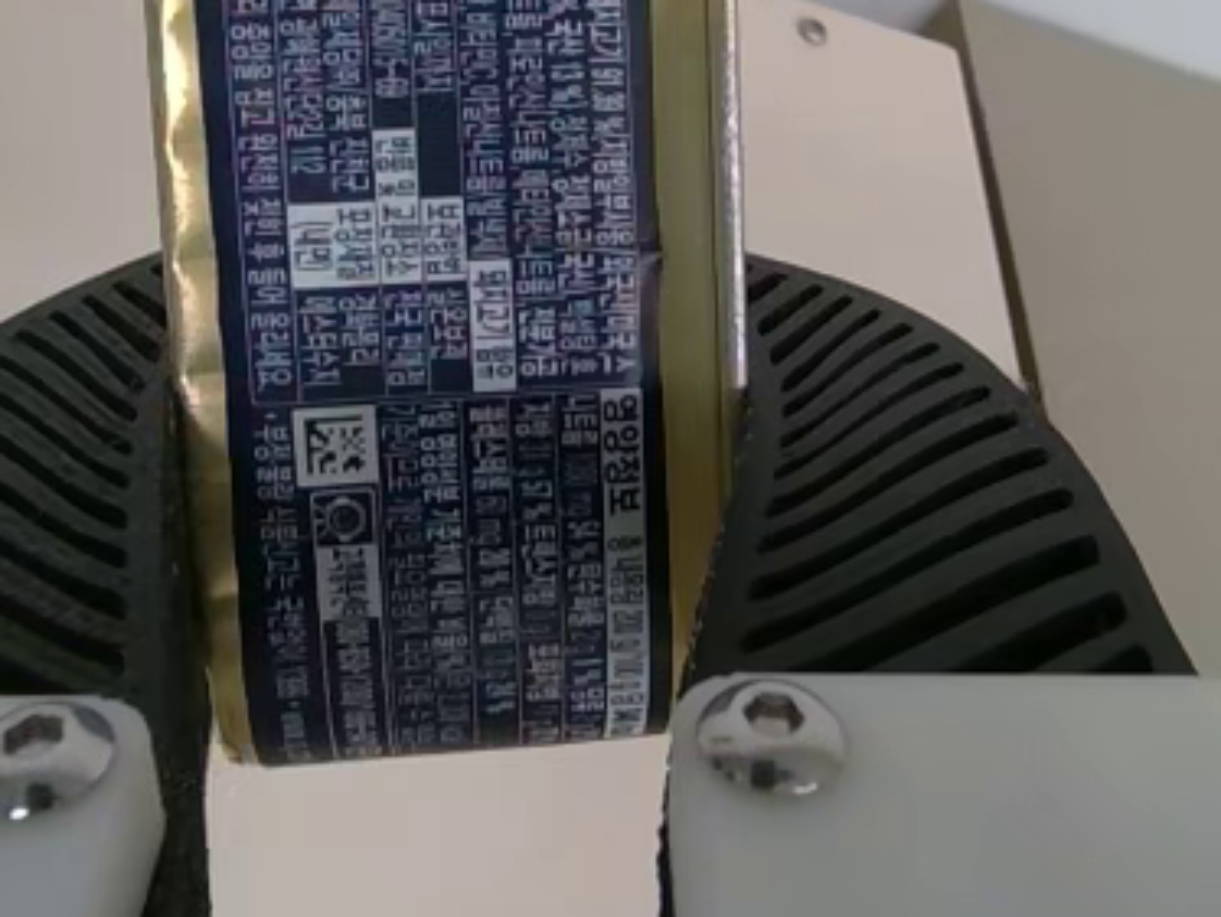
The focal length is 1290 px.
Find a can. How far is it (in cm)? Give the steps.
Location: (445, 31)
Edges: (167, 281), (741, 241)
Size in pixels = √((741 - 167)² + (281 - 241)²) = 575 px
Actual size ≈ 4.5 cm
Depth = focal length × actual size / size in pixels = 1290 × 4.5 / 575 = 10.1 cm
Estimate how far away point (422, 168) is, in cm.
9.9
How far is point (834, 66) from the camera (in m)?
0.552
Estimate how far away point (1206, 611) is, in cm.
53.0
